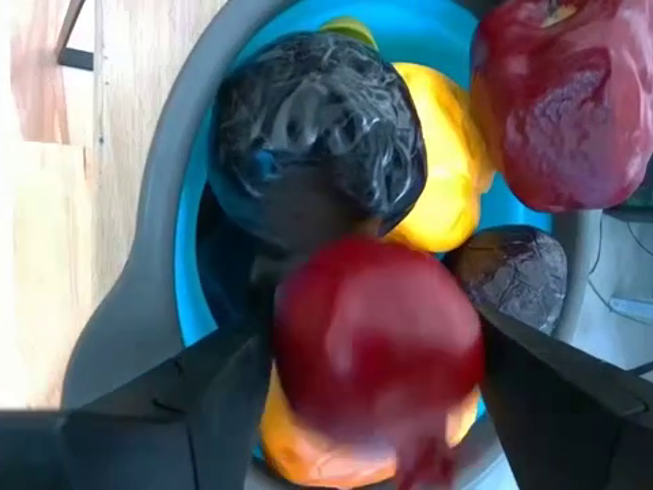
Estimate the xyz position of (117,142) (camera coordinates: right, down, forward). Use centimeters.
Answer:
(-7.8, -3.8, 16.7)

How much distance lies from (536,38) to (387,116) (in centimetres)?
7.2

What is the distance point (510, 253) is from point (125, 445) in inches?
6.31

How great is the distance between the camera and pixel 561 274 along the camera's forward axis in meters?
0.18

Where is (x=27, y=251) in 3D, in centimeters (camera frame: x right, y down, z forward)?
(-18.7, 0.4, 27.9)

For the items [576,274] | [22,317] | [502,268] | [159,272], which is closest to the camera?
[159,272]

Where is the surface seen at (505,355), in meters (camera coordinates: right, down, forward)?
(0.036, 0.022, 0.087)

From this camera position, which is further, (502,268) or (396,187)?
(502,268)

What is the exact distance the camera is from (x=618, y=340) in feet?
8.53

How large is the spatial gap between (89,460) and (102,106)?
0.509 feet

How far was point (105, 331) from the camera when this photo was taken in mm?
97

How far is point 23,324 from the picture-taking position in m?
0.28

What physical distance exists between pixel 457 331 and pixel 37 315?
0.29m

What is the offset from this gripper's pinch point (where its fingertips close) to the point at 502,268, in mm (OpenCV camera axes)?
(56, -10, 63)

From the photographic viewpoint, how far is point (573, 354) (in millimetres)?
78

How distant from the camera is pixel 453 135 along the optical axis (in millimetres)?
156

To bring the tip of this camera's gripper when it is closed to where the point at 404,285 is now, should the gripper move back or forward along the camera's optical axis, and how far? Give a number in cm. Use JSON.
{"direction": "back", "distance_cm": 2.4}

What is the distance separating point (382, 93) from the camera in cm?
10.9

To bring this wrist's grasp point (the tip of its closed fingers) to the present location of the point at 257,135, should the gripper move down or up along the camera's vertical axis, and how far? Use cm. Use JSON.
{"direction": "up", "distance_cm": 4.5}

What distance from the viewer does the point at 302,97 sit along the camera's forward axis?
10.4cm

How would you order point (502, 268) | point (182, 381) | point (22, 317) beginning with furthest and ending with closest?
point (22, 317) > point (502, 268) > point (182, 381)

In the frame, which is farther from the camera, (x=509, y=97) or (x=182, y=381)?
(x=509, y=97)

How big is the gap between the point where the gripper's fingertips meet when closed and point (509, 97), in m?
0.09

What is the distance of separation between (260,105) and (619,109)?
108 mm

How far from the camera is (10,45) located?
10.40 inches

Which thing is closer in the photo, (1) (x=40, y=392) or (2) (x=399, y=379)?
(2) (x=399, y=379)

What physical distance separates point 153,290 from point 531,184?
127 mm
